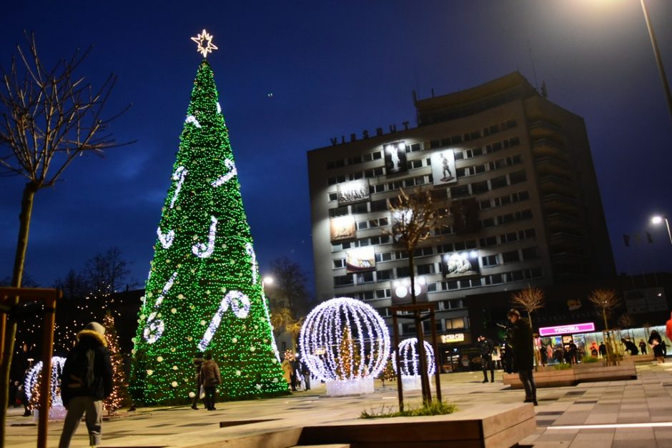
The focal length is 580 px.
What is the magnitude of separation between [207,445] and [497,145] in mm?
75768

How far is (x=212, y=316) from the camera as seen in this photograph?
72.7ft

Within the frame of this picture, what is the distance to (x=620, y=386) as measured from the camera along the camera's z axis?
16344 millimetres

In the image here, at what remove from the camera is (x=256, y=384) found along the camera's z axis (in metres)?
22.8

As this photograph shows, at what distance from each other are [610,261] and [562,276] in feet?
51.2

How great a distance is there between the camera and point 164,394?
21.7 metres

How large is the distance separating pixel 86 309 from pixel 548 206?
53233 mm

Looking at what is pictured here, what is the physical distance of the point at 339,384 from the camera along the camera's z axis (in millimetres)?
22344

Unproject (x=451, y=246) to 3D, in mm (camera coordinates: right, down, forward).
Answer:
(15265, 2930, 77000)

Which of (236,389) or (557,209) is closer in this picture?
(236,389)

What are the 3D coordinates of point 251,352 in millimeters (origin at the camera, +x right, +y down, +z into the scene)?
(-3275, 4975, 22516)

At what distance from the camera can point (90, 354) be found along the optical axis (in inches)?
266

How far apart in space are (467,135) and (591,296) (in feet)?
106

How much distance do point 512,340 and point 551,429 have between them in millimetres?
3656

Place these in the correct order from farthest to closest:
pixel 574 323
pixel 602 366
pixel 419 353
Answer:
pixel 574 323 > pixel 602 366 > pixel 419 353

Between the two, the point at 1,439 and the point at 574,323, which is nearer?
the point at 1,439

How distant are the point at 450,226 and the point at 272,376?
57.1m

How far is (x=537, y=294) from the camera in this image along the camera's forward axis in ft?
170

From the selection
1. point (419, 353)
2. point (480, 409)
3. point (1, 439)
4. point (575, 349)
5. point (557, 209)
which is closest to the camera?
point (1, 439)

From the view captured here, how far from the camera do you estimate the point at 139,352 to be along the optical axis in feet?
73.3

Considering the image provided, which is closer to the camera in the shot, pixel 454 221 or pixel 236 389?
pixel 236 389

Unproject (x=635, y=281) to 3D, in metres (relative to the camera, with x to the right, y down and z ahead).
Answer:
(27.55, 5.32, 53.50)

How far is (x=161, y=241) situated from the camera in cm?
2305
